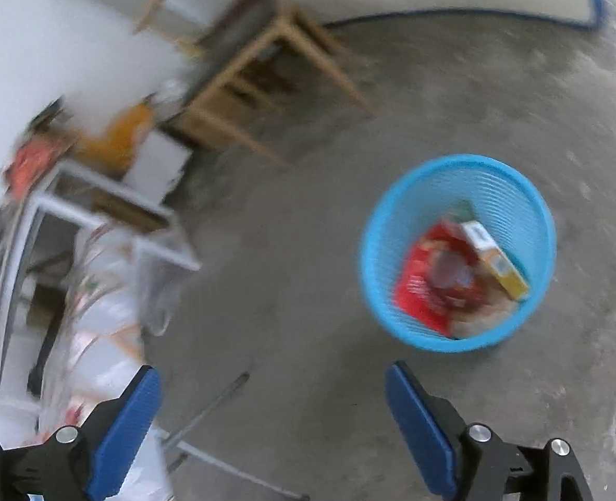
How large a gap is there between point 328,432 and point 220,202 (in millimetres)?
1009

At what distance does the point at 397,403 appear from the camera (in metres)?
0.10

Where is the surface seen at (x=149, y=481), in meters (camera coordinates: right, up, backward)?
(-0.143, -0.213, -0.213)

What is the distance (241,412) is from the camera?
0.74 m

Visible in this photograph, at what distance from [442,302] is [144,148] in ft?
5.49

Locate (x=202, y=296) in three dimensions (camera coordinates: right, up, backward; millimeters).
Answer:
(-371, -162, -1085)

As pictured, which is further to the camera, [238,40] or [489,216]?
[238,40]

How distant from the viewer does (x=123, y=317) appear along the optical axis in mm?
420

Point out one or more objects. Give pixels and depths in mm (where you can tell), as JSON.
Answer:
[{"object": "blue basket", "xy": [384, 301], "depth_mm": 398}, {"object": "concrete floor", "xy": [587, 97]}, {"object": "can", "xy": [452, 267], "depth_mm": 421}, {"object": "red wrapper", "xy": [423, 280], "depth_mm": 441}, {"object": "orange-and-white carton", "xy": [496, 259]}]

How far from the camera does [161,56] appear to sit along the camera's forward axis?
5.702 feet

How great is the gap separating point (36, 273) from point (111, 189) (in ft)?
3.97

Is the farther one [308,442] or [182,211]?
[182,211]

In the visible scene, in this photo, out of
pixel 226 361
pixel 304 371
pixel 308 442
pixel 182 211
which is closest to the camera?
pixel 308 442

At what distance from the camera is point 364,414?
0.54 metres

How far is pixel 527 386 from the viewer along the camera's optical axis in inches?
14.64

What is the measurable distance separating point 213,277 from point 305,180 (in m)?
0.46

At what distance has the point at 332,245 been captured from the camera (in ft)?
2.53

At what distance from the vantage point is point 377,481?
1.484 feet
